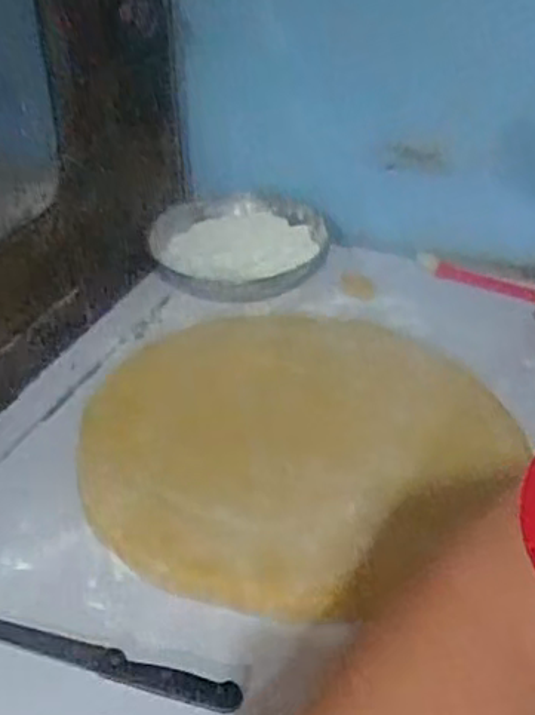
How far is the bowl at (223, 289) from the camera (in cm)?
125.9
